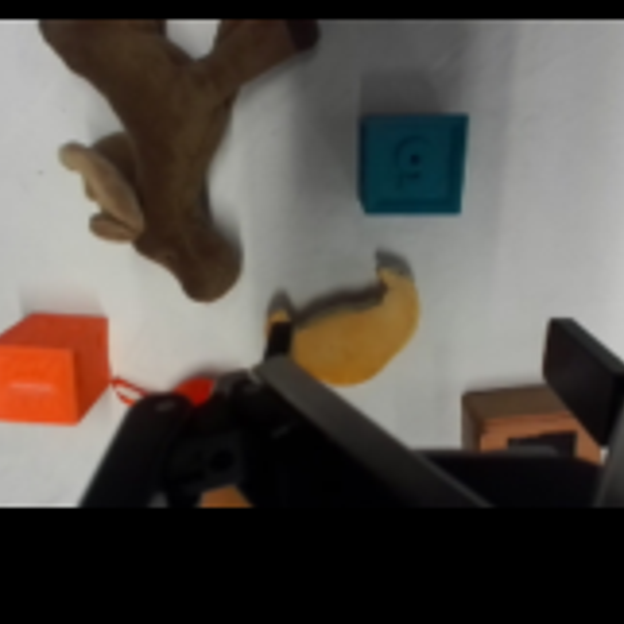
Depth-wise, of the blue cube at (412, 164) and the spot at pixel (246, 300), the nearer is the blue cube at (412, 164).
The z-distance from the camera to the orange cube at (48, 366) is 12.1 in.
The range from the camera to the spot at pixel (17, 269) is 13.2 in.
From the viewpoint, the spot at pixel (447, 234) is farther than the spot at pixel (184, 226) by approximately 1.7 in.
